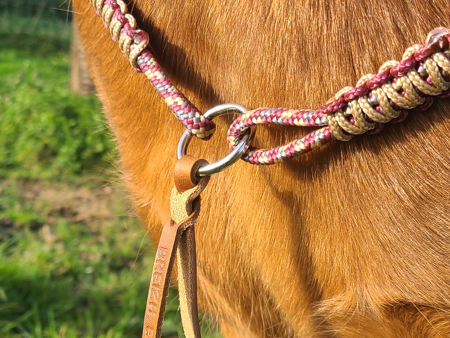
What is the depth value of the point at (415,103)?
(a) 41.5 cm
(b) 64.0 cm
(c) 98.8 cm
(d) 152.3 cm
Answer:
a
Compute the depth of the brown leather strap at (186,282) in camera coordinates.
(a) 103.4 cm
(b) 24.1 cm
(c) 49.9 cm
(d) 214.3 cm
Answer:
c
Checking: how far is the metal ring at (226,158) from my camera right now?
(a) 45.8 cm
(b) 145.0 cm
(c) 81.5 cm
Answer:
a
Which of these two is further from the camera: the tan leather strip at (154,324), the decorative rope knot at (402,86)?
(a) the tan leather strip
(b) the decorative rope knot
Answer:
a
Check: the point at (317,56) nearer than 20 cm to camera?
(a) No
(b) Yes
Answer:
a
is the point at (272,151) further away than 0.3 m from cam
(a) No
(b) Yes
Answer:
b
